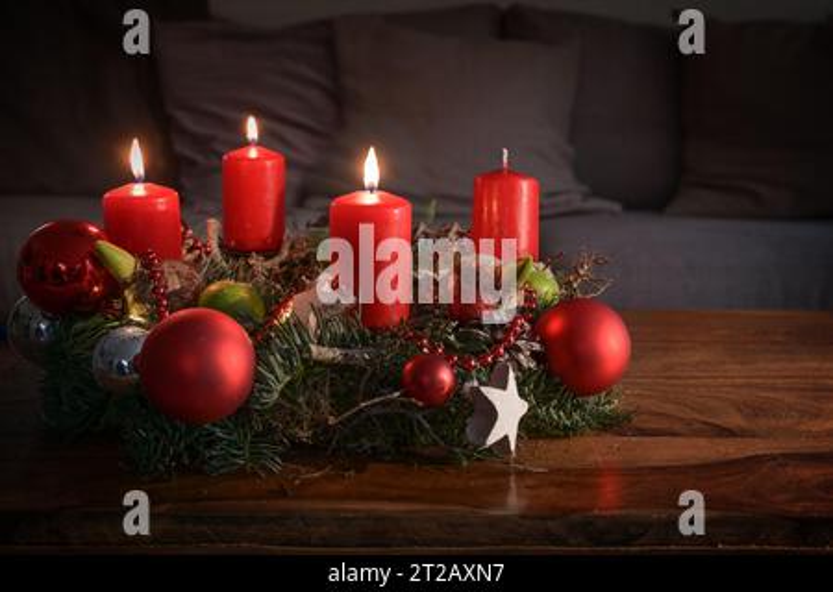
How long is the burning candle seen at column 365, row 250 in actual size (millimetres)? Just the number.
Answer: 112
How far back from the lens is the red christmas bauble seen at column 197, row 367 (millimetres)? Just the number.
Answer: 965
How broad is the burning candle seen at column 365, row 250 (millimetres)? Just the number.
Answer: 51
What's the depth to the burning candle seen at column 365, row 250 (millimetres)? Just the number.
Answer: 1063
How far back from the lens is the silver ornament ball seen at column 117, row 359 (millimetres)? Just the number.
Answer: 1011
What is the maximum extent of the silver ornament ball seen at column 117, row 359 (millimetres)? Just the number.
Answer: 41
